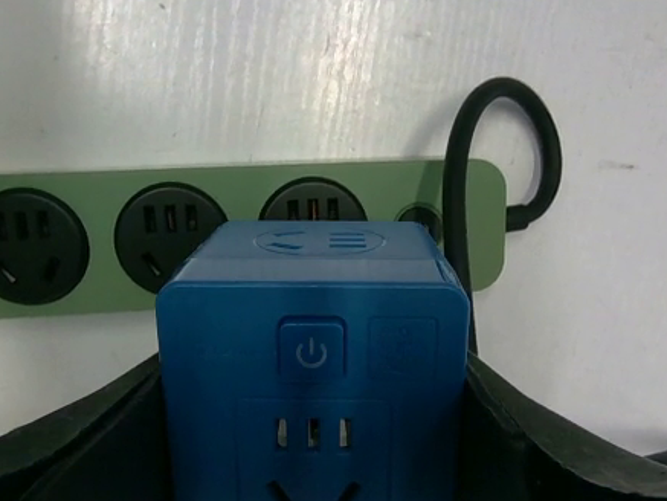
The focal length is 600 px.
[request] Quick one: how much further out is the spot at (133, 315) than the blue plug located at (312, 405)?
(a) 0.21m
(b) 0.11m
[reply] (b)
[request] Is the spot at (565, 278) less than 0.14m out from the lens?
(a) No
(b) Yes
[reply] (a)
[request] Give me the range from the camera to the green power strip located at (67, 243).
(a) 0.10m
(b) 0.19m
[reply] (b)
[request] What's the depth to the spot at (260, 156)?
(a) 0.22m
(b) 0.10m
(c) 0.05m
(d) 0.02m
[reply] (a)
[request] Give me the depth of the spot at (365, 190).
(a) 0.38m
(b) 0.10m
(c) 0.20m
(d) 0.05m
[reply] (c)
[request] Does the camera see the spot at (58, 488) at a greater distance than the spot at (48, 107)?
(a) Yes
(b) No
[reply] (b)
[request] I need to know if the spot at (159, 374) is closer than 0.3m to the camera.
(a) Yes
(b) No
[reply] (a)
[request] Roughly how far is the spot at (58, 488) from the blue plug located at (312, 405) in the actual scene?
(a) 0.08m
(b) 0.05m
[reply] (b)
